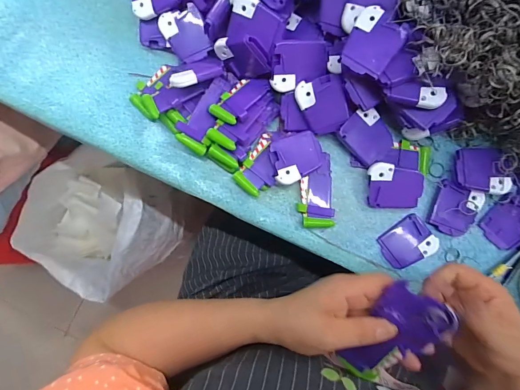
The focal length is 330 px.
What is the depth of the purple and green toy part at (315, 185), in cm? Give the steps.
Endpoints: (322, 153), (329, 228)
Physical size ≈ 9.2 cm
Size in pixels = √((329 - 322)² + (228 - 153)²) = 75 px
Depth = focal length · physical size / size in pixels = 330 · 9.2 / 75 = 40.5 cm
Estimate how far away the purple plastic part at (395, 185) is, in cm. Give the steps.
Endpoints: (368, 185), (423, 185)
Physical size ≈ 6.6 cm
Size in pixels = 423 - 368 = 55 px
Depth = focal length · physical size / size in pixels = 330 · 6.6 / 55 = 39.6 cm
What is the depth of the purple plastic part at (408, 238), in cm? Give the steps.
Endpoints: (386, 260), (428, 228)
Physical size ≈ 6.4 cm
Size in pixels = √((428 - 386)² + (260 - 228)²) = 53 px
Depth = focal length · physical size / size in pixels = 330 · 6.4 / 53 = 39.8 cm
